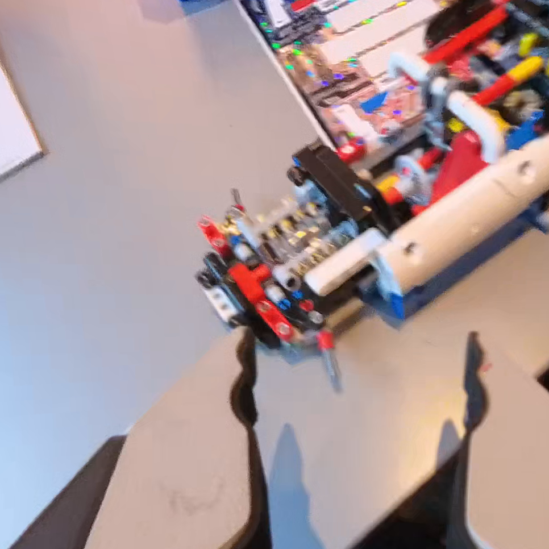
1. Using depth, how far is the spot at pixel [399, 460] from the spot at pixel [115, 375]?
16.0 cm.
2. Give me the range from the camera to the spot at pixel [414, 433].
19.6 cm.
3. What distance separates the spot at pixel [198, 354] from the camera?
25.6 cm.
